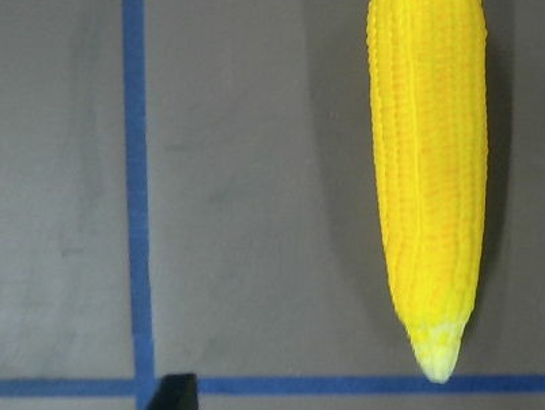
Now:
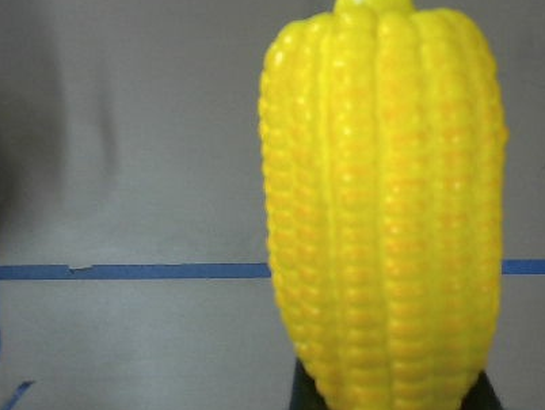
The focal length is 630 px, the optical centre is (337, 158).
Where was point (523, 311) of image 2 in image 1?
out of view
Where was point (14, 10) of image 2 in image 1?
out of view
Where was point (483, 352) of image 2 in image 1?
moved
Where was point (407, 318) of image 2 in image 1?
moved
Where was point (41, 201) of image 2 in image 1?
out of view
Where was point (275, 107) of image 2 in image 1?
moved
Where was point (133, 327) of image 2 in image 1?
out of view
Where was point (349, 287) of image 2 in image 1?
moved
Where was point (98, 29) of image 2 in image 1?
out of view
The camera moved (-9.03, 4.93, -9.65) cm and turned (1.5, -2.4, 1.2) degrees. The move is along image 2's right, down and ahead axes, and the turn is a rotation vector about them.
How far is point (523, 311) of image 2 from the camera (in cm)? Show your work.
In image 1: out of view, so can't triangulate
Depth ≈ 41.6 cm
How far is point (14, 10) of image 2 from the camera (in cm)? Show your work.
In image 1: out of view, so can't triangulate
Depth ≈ 39.8 cm
